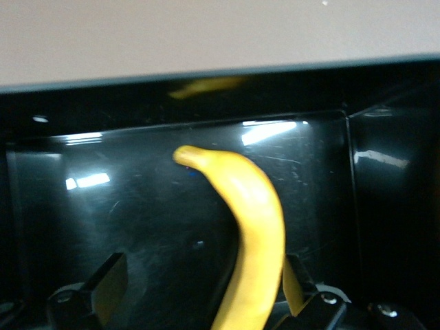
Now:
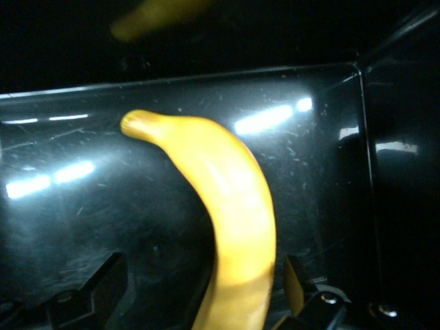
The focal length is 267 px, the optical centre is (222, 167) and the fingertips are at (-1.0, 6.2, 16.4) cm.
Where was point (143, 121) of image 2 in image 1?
[191, 153]
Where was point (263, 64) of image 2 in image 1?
[275, 111]
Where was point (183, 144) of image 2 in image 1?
[220, 172]
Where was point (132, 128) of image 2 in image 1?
[182, 158]
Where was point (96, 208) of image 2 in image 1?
[152, 215]
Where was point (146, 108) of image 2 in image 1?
[190, 143]
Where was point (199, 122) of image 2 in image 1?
[231, 156]
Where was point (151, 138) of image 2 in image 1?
[196, 166]
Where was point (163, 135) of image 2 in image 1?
[206, 164]
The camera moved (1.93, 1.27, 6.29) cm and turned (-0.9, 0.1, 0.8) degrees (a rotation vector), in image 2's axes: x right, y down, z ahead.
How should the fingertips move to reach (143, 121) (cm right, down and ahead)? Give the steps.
Same point in image 1: (191, 153)
Lens distortion: small
Without the rotation = (191, 153) rotated by (0.9, -0.1, -0.8) degrees = (190, 149)
Disparity in x = 190 - 143 = 47 px
Pixels from centre = 190 - 222 = -32 px
Depth = (focal length * move right - pixels from centre * move ahead) / disparity = (267 * 1.93 - (-32) * 6.29) / 47 = (515.31 - (-201.28)) / 47 = 716.59 / 47 = 15.2 cm
Right of the camera = (x - centre x) * depth / focal length = (143 - 222) * 15.2 / 267 = -4.5 cm
Down from the camera = (y - centre y) * depth / focal length = (121 - 167) * 15.2 / 267 = -2.6 cm
From the fingertips = (right, down, depth) - fingertips = (-4.5, -2.6, 15.2) - (-1.0, 6.2, 16.4) = (-3.5, -8.8, -1.2) cm
Would closing now pinch that exact spot? no
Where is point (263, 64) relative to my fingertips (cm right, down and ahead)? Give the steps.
Same point in image 1: (275, 111)
Lens distortion: small
Without the rotation = (275, 111) rotated by (0.9, -0.1, -0.8) degrees = (274, 106)
Disparity in y = 106 - 64 = 42 px
Pixels from centre = 106 - 167 = -61 px
Depth = (focal length * move down - pixels from centre * move ahead) / disparity = (267 * 1.27 - (-61) * 6.29) / 42 = (339.09 - (-383.69)) / 42 = 722.78 / 42 = 17.2 cm
Right of the camera = (x - centre x) * depth / focal length = (263 - 222) * 17.2 / 267 = 2.6 cm
Down from the camera = (y - centre y) * depth / focal length = (64 - 167) * 17.2 / 267 = -6.6 cm
From the fingertips = (right, down, depth) - fingertips = (2.6, -6.6, 17.2) - (-1.0, 6.2, 16.4) = (3.6, -12.8, 0.8) cm
Would closing now pinch that exact spot? no
